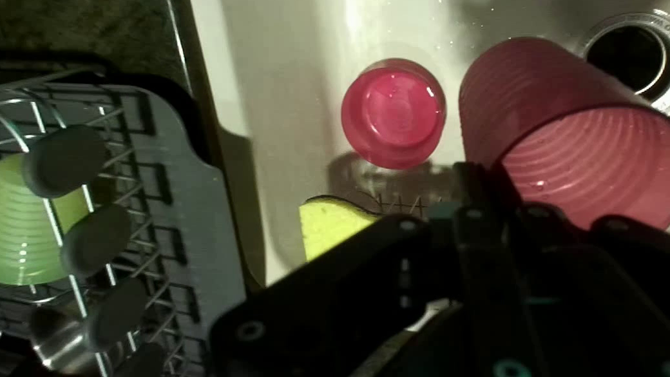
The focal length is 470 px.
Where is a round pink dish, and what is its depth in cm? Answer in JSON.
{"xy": [397, 113], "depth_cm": 57.5}
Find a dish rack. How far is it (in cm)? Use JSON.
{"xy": [200, 234], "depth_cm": 41.6}
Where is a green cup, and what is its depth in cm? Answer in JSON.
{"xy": [22, 234], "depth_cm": 35.5}
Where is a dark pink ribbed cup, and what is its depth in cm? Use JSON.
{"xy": [529, 87], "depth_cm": 16.4}
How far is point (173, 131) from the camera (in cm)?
38.1
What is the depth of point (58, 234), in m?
0.324
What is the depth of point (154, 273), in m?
0.449
